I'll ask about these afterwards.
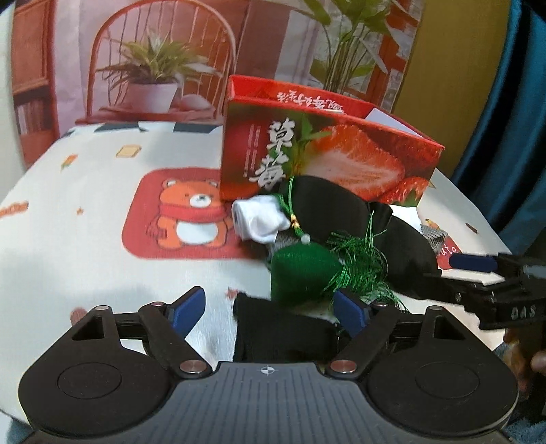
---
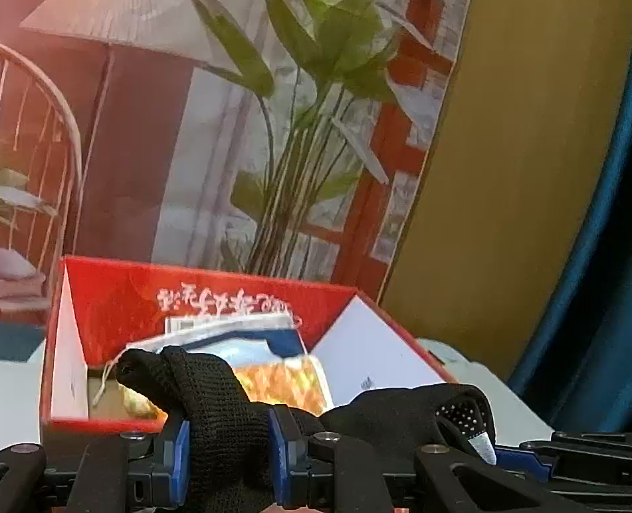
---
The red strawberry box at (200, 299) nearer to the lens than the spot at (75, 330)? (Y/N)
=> N
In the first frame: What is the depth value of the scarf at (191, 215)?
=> I'd estimate 0.277 meters.
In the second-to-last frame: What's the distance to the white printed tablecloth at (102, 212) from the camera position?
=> That's 0.253 meters.
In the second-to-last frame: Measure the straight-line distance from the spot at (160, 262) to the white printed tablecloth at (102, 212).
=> The distance is about 0.111 meters.
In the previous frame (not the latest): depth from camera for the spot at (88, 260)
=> Close to 0.202 meters.
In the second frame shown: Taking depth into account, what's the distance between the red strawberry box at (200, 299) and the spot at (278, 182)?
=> Just about 0.273 meters.
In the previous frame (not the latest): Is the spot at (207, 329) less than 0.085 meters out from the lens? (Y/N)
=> N
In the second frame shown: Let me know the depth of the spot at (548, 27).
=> I'd estimate 0.684 meters.
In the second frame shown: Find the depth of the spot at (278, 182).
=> The camera is 0.666 meters from the spot at (278, 182).
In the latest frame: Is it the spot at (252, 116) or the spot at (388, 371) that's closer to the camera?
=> The spot at (388, 371) is closest.
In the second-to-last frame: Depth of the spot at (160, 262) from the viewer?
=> About 0.222 meters from the camera.
